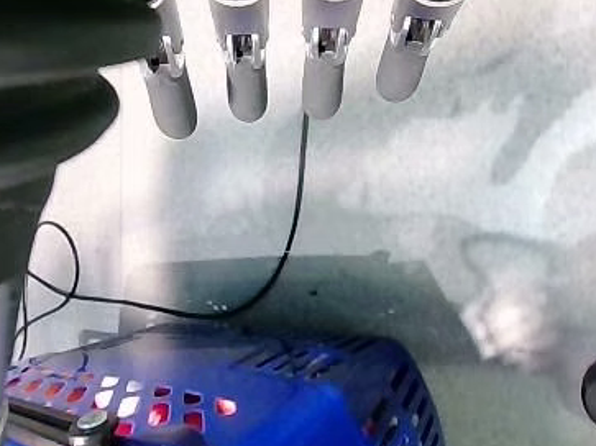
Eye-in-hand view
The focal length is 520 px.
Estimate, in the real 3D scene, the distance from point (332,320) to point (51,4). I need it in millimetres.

569 millimetres

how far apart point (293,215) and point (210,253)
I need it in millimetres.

136 millimetres

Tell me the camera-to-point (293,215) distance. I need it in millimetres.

596 millimetres

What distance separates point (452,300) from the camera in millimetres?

529 millimetres

